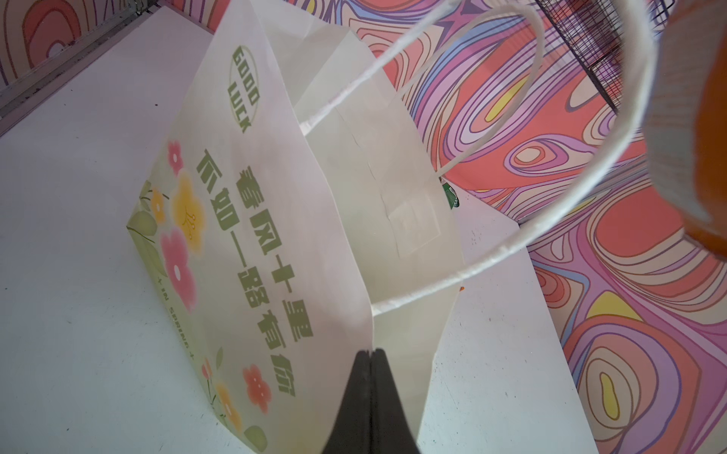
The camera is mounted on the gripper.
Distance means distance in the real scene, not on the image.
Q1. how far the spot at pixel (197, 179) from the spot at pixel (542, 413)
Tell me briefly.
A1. ~730 mm

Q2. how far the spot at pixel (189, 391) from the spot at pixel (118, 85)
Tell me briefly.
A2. ~381 mm

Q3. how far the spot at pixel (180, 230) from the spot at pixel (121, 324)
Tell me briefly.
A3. ~161 mm

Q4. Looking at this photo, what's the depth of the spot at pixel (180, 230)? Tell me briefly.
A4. Somewhere near 170 mm.

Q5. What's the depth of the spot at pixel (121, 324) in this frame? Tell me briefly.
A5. Approximately 246 mm.

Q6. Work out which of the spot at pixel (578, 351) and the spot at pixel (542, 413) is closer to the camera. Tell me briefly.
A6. the spot at pixel (542, 413)

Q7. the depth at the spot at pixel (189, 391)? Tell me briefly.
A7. Somewhere near 251 mm.

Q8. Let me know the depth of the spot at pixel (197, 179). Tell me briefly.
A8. Close to 141 mm.

